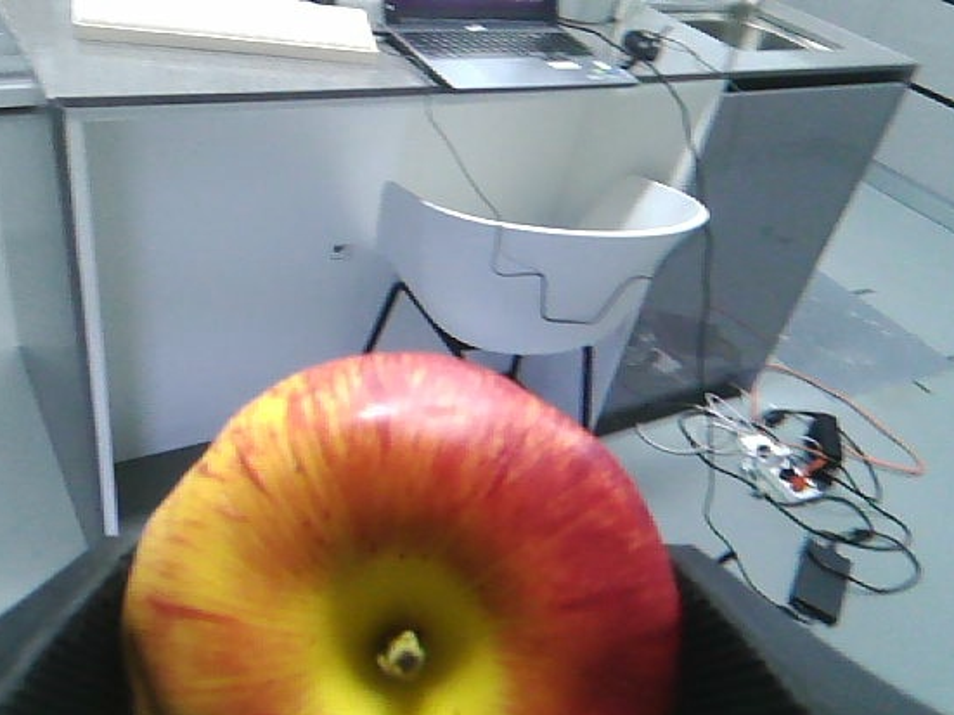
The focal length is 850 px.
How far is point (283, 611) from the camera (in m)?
0.099
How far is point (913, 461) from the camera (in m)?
2.285
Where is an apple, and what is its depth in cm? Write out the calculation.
Position in the image: (402, 521)
Endpoints: (127, 592), (677, 592)
Size in pixels = 677 - 127 = 550 px
Physical size: about 6.7 cm
Depth = focal length * physical size / size in pixels = 850 * 6.7 / 550 = 10.4 cm
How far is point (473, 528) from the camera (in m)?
0.102
